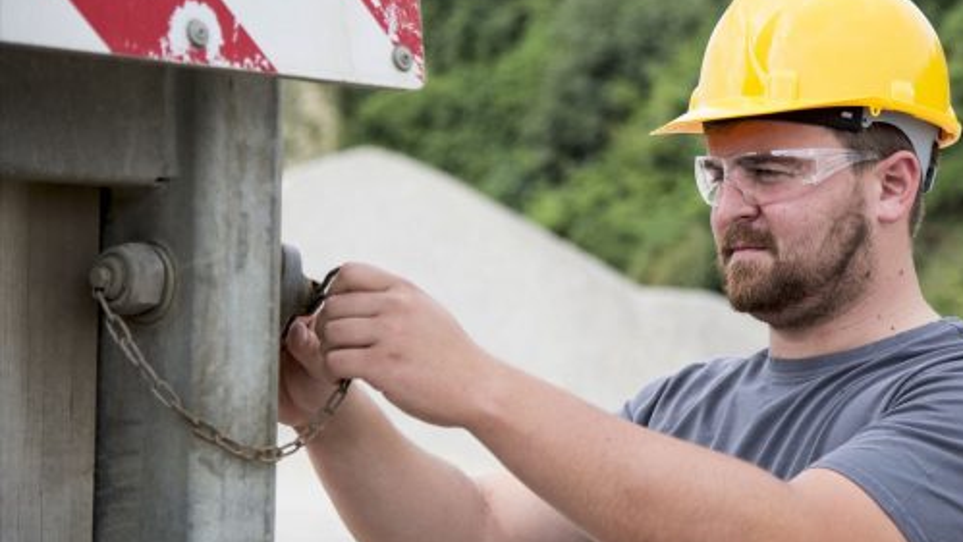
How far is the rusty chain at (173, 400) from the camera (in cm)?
192.7
